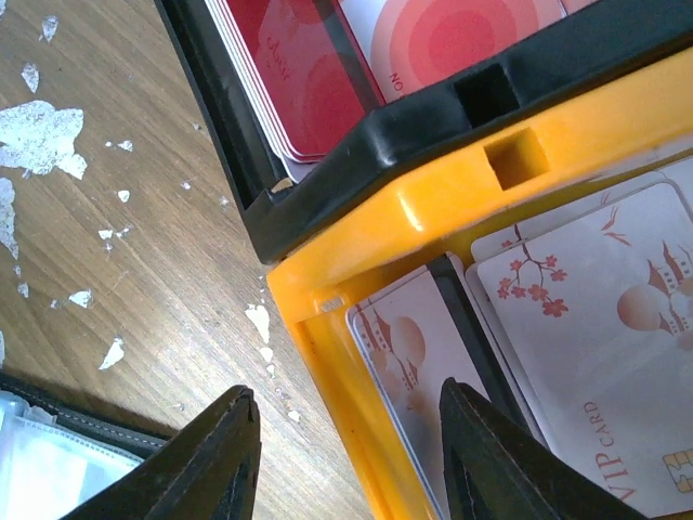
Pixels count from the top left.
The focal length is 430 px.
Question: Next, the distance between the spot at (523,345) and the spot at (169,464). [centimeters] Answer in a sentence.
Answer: In the real scene, the spot at (523,345) and the spot at (169,464) are separated by 9.8 cm, point to point.

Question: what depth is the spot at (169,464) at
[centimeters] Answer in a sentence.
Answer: The spot at (169,464) has a depth from the camera of 6.1 cm.

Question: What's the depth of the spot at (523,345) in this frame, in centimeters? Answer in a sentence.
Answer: The spot at (523,345) has a depth from the camera of 12.2 cm.

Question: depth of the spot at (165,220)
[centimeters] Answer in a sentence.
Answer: The distance between the lens and the spot at (165,220) is 15.1 cm.

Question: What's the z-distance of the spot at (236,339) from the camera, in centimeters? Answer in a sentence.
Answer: The depth of the spot at (236,339) is 14.8 cm.

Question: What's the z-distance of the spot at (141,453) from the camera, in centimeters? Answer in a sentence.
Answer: The camera is separated from the spot at (141,453) by 14.9 cm.

